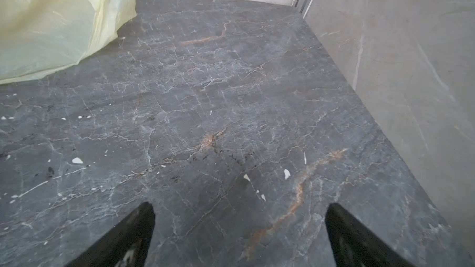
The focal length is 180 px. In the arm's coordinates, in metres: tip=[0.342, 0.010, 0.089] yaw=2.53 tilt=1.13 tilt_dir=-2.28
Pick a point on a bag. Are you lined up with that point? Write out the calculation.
Bag: pixel (49, 15)
Going straight down, the gripper lands at: (220, 228)
Error right in the picture ≈ -0.230 m
Error up in the picture ≈ 0.204 m
Picture right, in the arm's axes = (cos(yaw), sin(yaw)) = (cos(2.53), sin(2.53)) = (-0.819, 0.574)
Picture up, in the arm's axes = (-sin(yaw), cos(yaw)) = (-0.574, -0.819)
Move = error right × picture right + error up × picture up = -0.230 × (-0.819, 0.574) + 0.204 × (-0.574, -0.819) = (0.071, -0.299) m
Goal = tip + move = (0.342, 0.010) + (0.071, -0.299) = (0.413, -0.289) m
Distance to move = √(0.071² + (-0.299)²) = 0.307 m
Lined up (within 0.02 m)? 0.307 ≥ 0.02, so no
